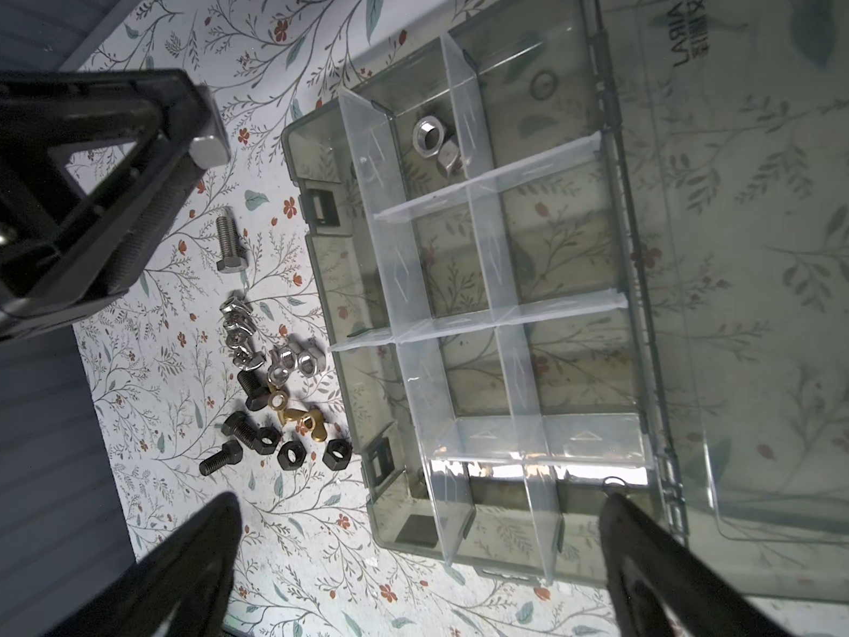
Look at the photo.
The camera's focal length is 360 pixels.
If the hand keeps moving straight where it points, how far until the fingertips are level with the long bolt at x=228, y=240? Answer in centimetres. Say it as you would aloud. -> twenty-eight centimetres
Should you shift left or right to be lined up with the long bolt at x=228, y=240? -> left
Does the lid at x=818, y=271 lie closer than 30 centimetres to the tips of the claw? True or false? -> true
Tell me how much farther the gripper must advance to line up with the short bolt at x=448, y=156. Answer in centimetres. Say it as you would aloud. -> eighteen centimetres
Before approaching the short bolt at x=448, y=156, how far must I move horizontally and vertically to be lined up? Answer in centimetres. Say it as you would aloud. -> right two centimetres and up six centimetres
